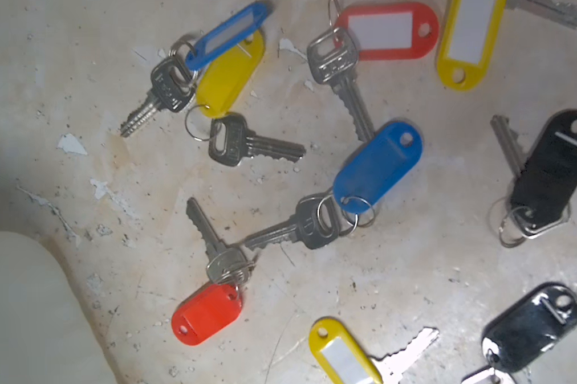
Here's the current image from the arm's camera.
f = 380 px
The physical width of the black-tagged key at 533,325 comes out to 2.5cm.
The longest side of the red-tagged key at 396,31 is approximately 3.9cm.
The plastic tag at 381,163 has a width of 2.2cm.
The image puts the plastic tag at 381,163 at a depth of 18.2cm.
